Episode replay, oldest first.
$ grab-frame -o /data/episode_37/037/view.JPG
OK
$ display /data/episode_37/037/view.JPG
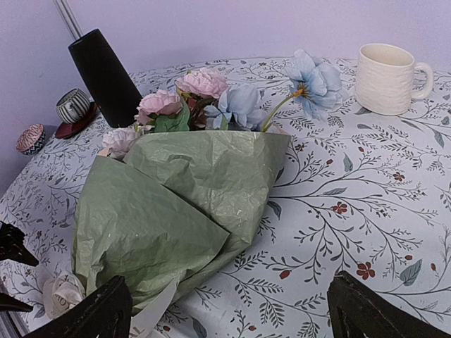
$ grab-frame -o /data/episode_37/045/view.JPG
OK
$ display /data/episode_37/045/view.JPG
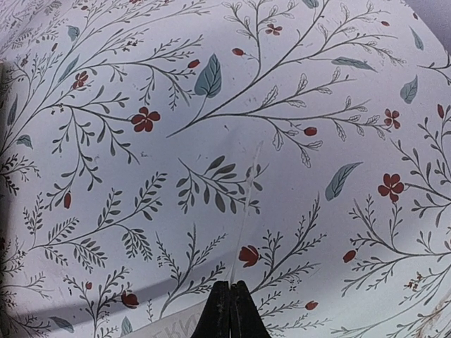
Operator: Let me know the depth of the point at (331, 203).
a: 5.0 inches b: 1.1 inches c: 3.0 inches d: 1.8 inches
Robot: a
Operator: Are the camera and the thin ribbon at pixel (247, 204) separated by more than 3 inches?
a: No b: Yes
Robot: b
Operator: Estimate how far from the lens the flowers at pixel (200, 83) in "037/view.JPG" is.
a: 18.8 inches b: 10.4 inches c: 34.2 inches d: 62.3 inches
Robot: b
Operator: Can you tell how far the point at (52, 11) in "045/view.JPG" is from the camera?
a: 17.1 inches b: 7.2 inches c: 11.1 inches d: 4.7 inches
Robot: b
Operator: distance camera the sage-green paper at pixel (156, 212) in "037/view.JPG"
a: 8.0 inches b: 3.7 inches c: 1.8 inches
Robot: a
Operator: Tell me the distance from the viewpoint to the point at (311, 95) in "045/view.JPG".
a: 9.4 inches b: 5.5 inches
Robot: b
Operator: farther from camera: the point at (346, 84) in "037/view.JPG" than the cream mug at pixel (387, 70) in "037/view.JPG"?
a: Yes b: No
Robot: a
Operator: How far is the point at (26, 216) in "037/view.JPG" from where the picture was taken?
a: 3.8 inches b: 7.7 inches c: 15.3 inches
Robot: c
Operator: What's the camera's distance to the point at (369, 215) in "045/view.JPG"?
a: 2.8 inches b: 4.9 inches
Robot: b
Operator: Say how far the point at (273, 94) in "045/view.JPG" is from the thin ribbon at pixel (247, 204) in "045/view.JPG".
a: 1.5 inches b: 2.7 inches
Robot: b
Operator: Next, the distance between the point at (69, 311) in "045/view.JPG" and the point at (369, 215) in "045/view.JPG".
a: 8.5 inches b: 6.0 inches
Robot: a
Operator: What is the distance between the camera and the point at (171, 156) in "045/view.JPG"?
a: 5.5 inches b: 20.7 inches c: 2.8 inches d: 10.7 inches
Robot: a
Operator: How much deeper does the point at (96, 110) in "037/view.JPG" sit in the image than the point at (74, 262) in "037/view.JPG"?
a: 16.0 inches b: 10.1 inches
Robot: a
